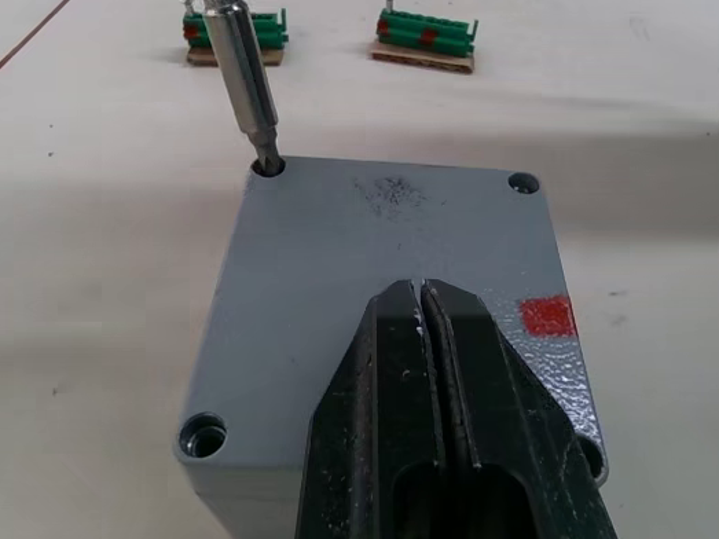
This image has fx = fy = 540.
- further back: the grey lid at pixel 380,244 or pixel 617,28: Pixel 617,28
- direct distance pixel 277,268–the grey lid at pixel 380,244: 2.3 cm
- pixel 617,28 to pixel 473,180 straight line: 23.2 cm
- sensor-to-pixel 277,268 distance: 11.3 cm
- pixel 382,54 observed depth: 25.7 cm
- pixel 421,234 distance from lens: 11.9 cm
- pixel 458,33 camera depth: 25.3 cm
